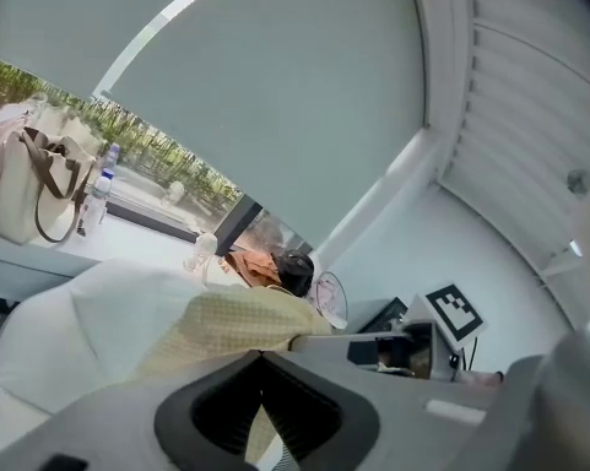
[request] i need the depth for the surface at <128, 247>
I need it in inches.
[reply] 20.2 in.
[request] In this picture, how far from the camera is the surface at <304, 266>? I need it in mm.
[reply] 1431 mm.
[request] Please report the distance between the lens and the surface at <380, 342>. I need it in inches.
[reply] 5.7 in.
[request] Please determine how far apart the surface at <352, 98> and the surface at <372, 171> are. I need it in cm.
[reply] 76.4 cm.
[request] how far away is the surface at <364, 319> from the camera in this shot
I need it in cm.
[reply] 233.8 cm.
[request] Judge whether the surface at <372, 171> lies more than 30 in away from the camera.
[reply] Yes.
